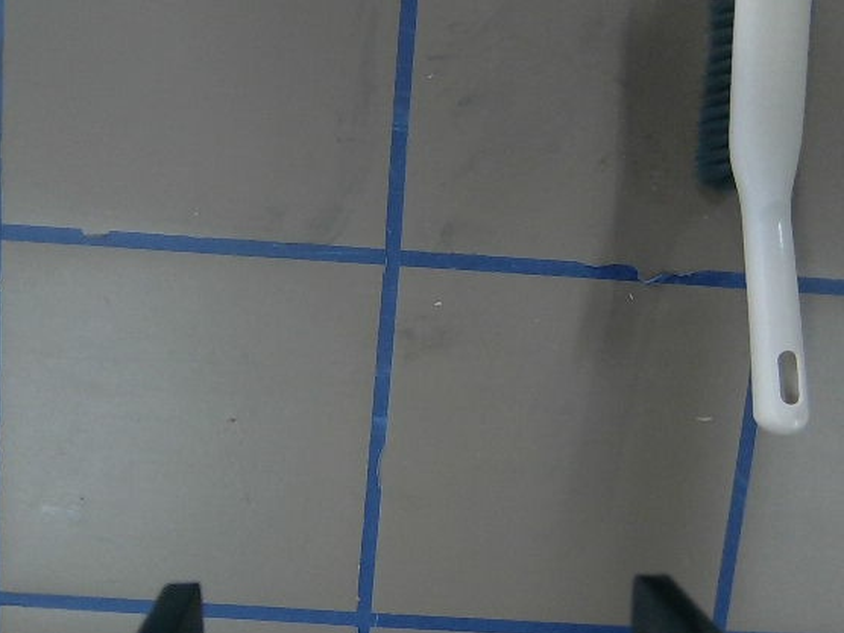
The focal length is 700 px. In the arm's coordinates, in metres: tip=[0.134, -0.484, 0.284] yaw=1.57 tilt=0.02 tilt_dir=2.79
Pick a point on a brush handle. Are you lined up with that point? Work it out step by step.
Brush handle: at (771, 25)
Spot straight below the gripper: (378, 398)
Gap right in the image ≈ 0.207 m
Gap up in the image ≈ 0.207 m
Image right, in the arm's axes = (cos(yaw), sin(yaw)) = (cos(1.57), sin(1.57)) = (0.001, 1.000)
Image up, in the arm's axes = (-sin(yaw), cos(yaw)) = (-1.000, 0.001)
Move = gap right × image right + gap up × image up = 0.207 × (0.001, 1.000) + 0.207 × (-1.000, 0.001) = (-0.207, 0.207) m
New position = tip + move = (0.134, -0.484) + (-0.207, 0.207) = (-0.073, -0.277) m
Length of the move = √((-0.207)² + 0.207²) = 0.293 m
Lined up (within 0.02 m)? 0.293 ≥ 0.02, so no
